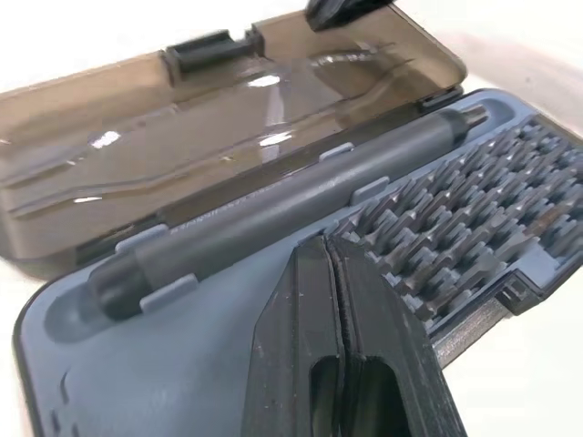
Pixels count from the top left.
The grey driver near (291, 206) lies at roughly 5 in from the camera.
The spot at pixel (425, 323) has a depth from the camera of 4 in.
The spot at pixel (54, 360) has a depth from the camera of 4 in.
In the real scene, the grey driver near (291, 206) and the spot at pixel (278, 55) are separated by 5 in, point to point.
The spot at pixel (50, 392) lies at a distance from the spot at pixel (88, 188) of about 3 in.
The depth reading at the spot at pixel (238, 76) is 7 in.
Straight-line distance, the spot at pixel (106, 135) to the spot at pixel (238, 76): 3 in.
